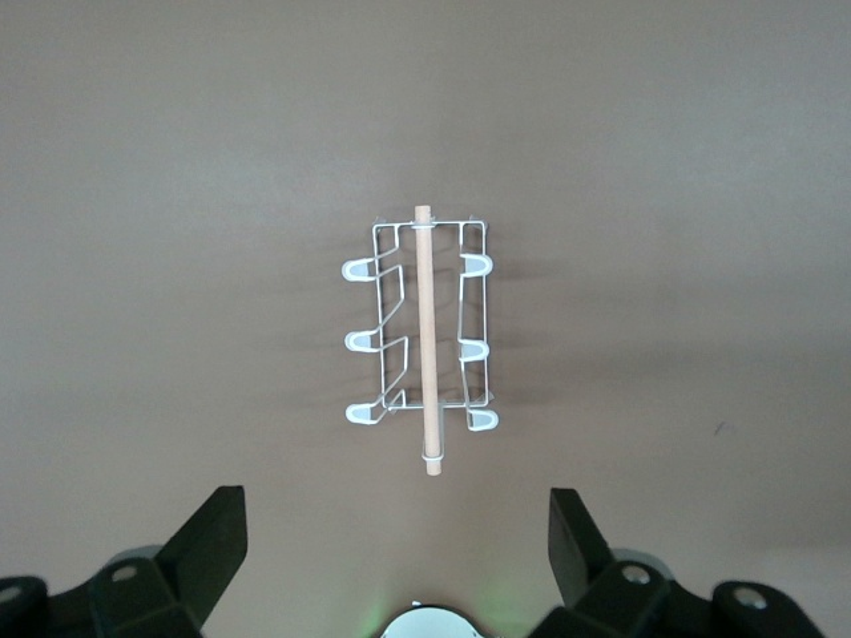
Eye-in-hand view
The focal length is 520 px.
Query: Check the distance from my fingertips to the wooden rod.
Result: 31.9 cm
